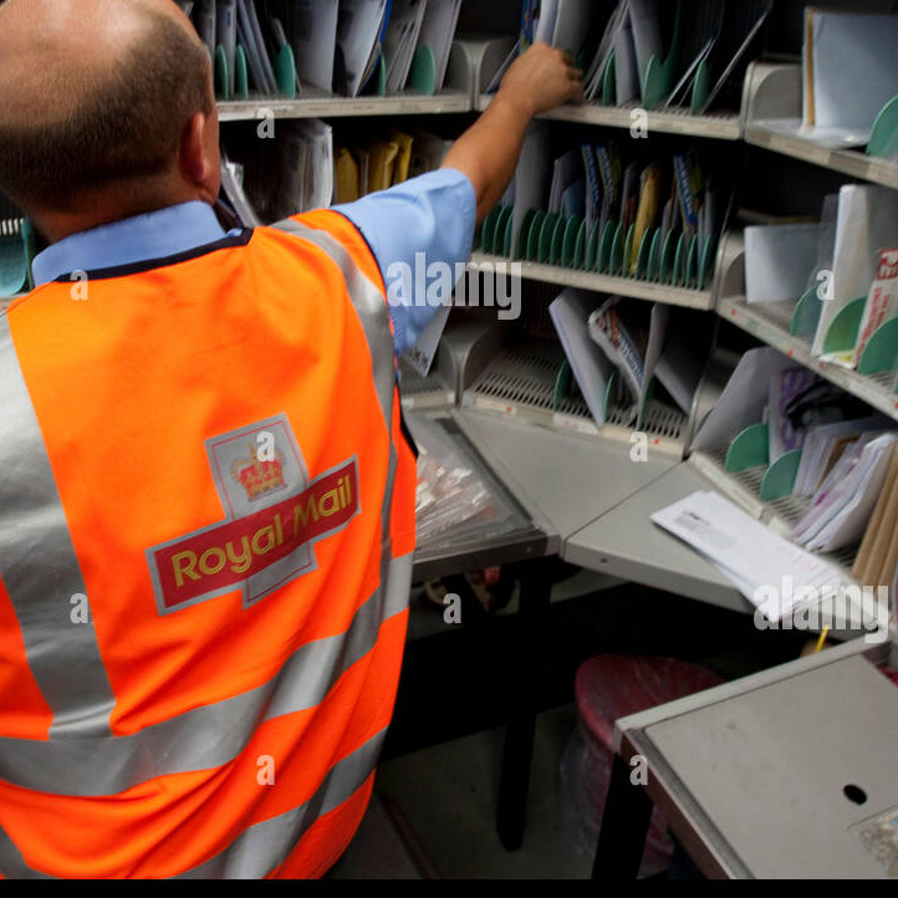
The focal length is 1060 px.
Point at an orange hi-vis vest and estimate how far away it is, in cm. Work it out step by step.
Position in the image: (169, 555)
Endpoints: (141, 876), (204, 249)
Span in the image = sqrt((204 - 141)^2 + (876 - 249)^2) = 630 px
Real span ≈ 54.2 cm
Depth = focal length * real span / span in the image = 1060 * 54.2 / 630 = 91.2 cm
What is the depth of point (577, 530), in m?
1.609
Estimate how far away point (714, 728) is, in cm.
125.8
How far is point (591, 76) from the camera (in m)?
1.690
